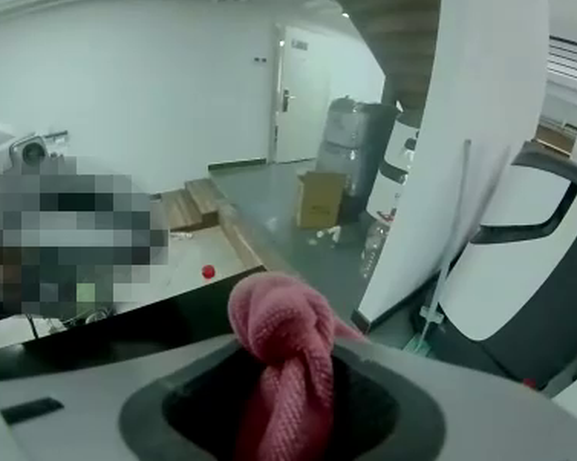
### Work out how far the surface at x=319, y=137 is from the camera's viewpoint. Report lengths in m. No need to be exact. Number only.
3.84

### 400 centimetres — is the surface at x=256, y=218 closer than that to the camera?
yes

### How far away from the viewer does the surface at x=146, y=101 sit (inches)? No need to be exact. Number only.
88

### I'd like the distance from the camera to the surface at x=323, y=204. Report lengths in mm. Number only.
1937

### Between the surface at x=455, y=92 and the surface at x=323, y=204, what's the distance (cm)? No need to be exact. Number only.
140

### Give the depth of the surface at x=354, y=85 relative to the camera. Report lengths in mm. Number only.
3610

